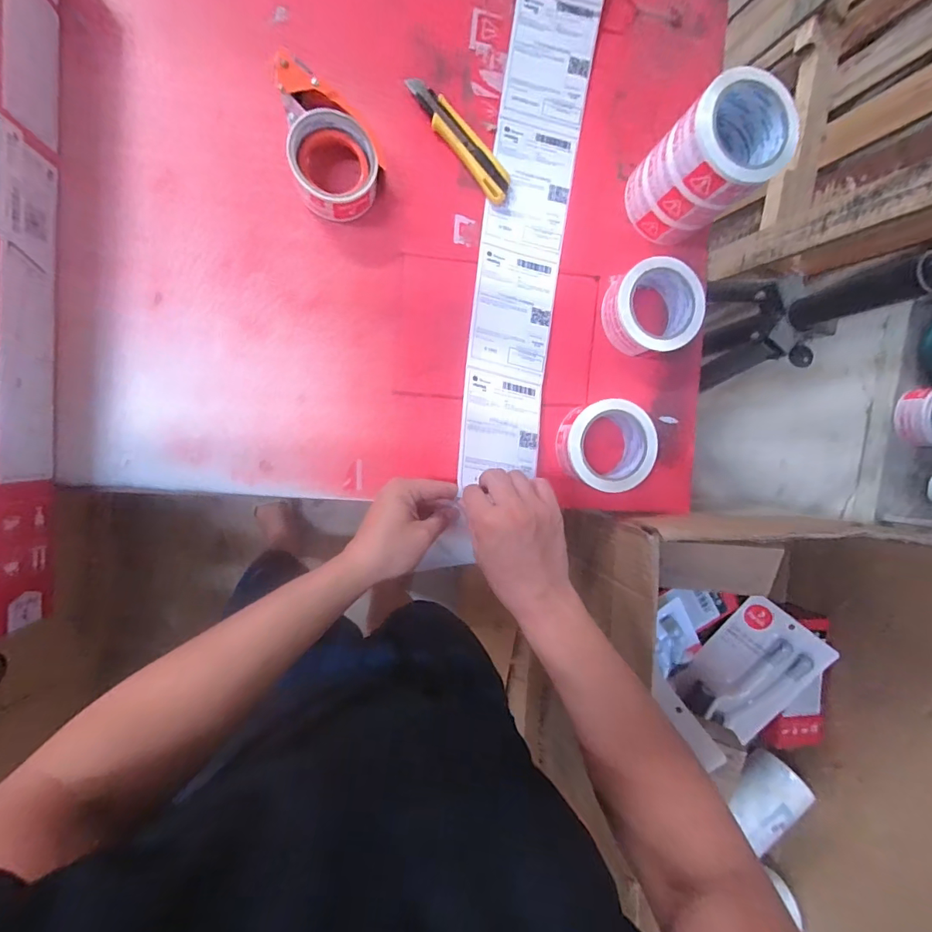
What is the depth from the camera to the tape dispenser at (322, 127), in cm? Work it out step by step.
Edge pixels: (281, 51), (356, 220)
True span across the line of sight ~ 19.4 cm
Span in the image = sqrt((356 - 281)**2 + (220 - 51)**2) = 185 px
Focal length ~ 460 px
Distance = focal length * true span / span in the image = 460 * 19.4 / 185 = 48.2 cm
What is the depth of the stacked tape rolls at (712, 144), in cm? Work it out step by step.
Edge pixels: (784, 85), (645, 239)
True span across the line of sight ~ 22.9 cm
Span in the image = sqrt((784 - 645)**2 + (239 - 85)**2) = 207 px
Distance = focal length * true span / span in the image = 460 * 22.9 / 207 = 50.9 cm
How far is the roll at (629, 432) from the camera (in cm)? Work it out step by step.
Edge pixels: (557, 446), (658, 446)
True span across the line of sight ~ 12.1 cm
Span in the image = 658 - 557 = 101 px
Distance = focal length * true span / span in the image = 460 * 12.1 / 101 = 55.1 cm
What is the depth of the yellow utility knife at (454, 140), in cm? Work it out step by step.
Edge pixels: (408, 78), (505, 203)
True span across the line of sight ~ 18.1 cm
Span in the image = sqrt((505 - 408)**2 + (203 - 78)**2) = 158 px
Distance = focal length * true span / span in the image = 460 * 18.1 / 158 = 52.7 cm
